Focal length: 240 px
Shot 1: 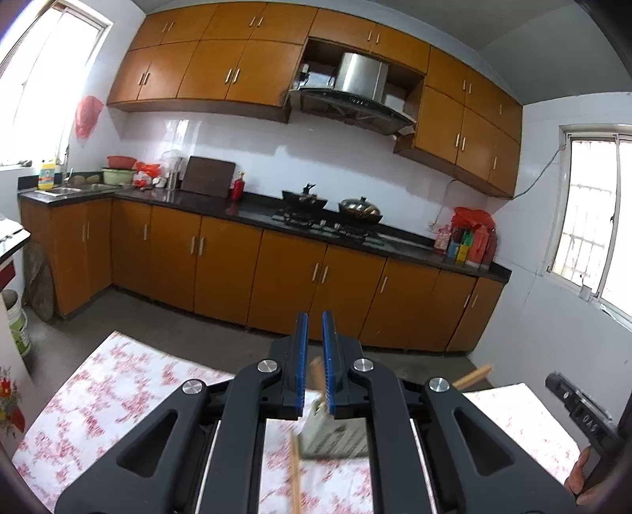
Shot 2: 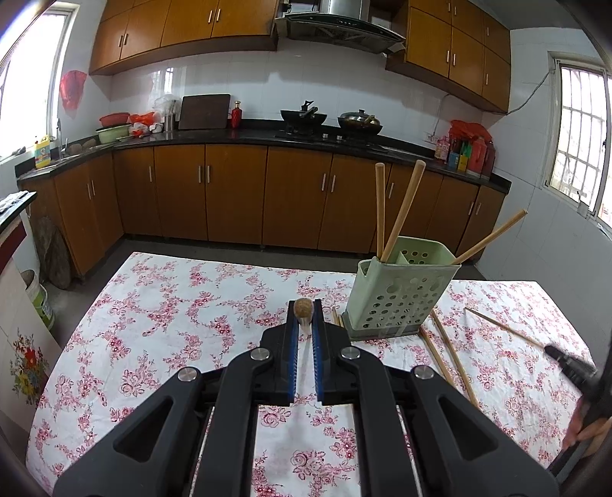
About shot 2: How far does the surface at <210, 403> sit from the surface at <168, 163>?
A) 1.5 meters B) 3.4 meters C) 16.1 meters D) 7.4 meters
A) 1.5 meters
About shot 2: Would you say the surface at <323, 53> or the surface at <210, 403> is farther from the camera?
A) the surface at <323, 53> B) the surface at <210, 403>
A) the surface at <323, 53>
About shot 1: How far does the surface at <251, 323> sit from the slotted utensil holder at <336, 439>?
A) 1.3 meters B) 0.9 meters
A) 1.3 meters
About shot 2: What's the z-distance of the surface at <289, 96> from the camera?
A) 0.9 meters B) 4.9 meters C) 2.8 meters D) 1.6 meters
D) 1.6 meters
